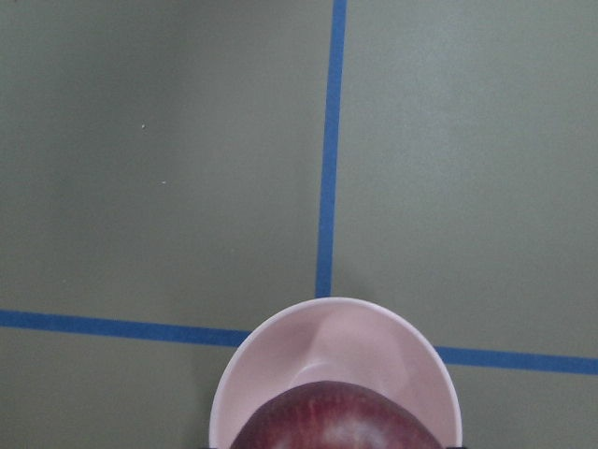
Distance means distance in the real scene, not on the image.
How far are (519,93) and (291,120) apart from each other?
0.16 m

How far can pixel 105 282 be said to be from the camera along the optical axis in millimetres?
273

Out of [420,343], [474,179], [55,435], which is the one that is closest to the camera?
[420,343]

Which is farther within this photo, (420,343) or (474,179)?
(474,179)

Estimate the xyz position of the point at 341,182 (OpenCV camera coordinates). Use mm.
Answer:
(29, -29, 292)

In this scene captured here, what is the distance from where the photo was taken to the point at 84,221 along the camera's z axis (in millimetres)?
281

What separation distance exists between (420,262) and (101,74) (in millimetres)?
255

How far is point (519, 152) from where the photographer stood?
30.0 centimetres

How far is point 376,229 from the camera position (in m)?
0.29

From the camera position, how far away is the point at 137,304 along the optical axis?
0.889ft

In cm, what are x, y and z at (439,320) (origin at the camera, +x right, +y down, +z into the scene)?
(8.9, 5.9, 27.4)

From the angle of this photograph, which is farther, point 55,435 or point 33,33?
point 33,33

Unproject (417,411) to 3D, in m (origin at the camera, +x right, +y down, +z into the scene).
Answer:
(0.065, 0.101, 0.237)

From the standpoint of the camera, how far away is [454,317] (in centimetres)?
27.5

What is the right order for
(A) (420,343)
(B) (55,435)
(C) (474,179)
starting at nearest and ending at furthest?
(A) (420,343) < (B) (55,435) < (C) (474,179)

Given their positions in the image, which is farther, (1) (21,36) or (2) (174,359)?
(1) (21,36)

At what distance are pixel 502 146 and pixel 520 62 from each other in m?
0.07

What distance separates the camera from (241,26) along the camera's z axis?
0.31m

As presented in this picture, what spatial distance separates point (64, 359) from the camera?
0.861 feet

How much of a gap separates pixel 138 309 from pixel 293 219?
113mm

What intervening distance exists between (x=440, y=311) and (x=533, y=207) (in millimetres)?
98

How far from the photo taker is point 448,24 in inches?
12.57

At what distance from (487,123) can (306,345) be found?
7.77 inches
